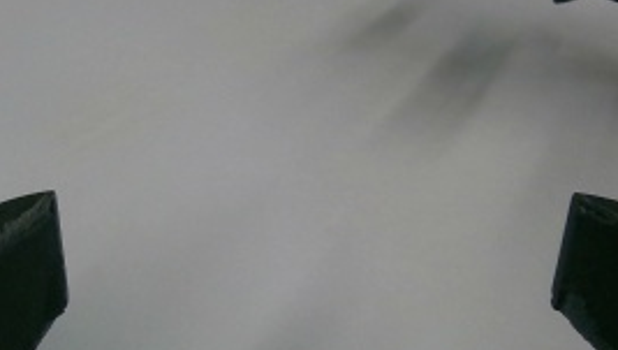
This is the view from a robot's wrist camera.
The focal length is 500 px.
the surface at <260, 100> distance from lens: 32 centimeters
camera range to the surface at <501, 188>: 31 centimeters
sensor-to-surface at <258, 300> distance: 22 centimeters
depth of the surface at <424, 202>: 28 centimeters
